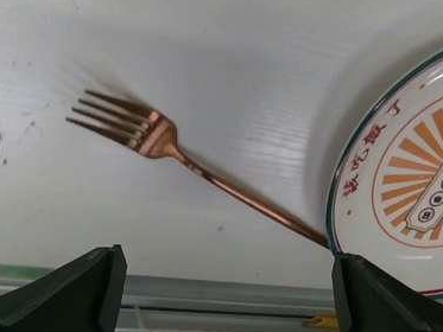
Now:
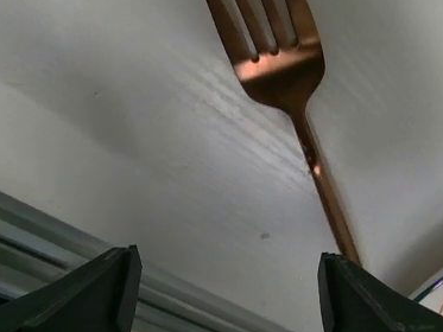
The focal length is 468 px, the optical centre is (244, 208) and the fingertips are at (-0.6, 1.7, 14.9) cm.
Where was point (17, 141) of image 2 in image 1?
[59, 237]
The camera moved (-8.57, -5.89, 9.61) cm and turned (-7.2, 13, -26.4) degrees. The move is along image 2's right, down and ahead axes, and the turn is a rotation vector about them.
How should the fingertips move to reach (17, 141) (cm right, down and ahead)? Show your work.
Same point in image 1: (59, 237)
Lens distortion: small
Without the rotation = (59, 237) rotated by (7.2, -13, 26.4) degrees = (-56, 56)
Shift in y = 56 - 141 = -85 px
Pixels from centre = 56 - 208 = -152 px
Depth = (focal length * move down - pixels from centre * move ahead) / shift = (468 * (-5.89) - (-152) * 9.61) / (-85) = (-2756.52 - (-1460.72)) / (-85) = -1295.8 / (-85) = 15.2 cm
Right of the camera = (x - centre x) * depth / focal length = (17 - 244) * 15.2 / 468 = -7.4 cm
Down from the camera = (y - centre y) * depth / focal length = (141 - 208) * 15.2 / 468 = -2.2 cm
From the fingertips = (right, down, depth) - fingertips = (-7.4, -2.2, 15.2) - (-0.6, 1.7, 14.9) = (-6.8, -3.9, 0.3) cm
Would closing now pinch that exact spot? no
